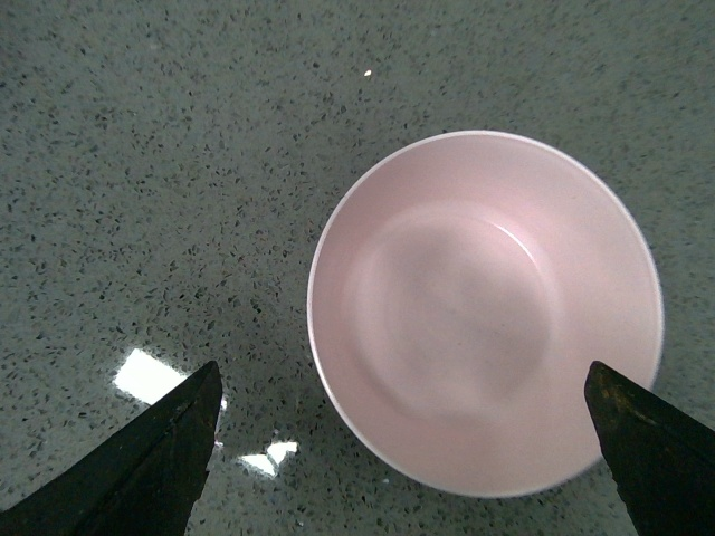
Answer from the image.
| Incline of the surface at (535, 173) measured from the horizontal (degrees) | 76 deg |
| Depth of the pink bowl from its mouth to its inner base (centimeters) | 4.5 cm |
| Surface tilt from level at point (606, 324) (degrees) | 74 deg |
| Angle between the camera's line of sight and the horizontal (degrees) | 78 deg |
